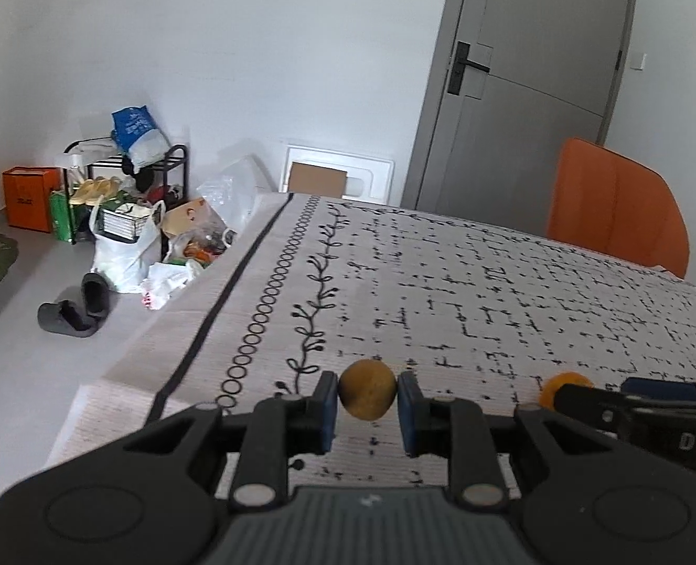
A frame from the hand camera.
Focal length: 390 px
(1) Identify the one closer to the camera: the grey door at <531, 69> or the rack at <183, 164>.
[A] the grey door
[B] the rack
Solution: [A] the grey door
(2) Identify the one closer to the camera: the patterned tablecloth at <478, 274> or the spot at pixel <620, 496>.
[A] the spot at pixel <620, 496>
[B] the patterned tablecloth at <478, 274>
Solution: [A] the spot at pixel <620, 496>
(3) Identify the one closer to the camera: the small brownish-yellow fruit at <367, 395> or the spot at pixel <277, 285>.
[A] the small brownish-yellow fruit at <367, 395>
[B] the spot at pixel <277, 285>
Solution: [A] the small brownish-yellow fruit at <367, 395>
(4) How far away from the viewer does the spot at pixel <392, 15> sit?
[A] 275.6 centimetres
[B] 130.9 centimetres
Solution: [B] 130.9 centimetres
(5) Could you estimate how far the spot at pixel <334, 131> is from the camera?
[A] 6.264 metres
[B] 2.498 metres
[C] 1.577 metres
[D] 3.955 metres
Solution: [C] 1.577 metres
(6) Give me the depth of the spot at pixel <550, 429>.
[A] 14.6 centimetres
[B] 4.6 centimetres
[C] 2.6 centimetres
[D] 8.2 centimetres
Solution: [D] 8.2 centimetres
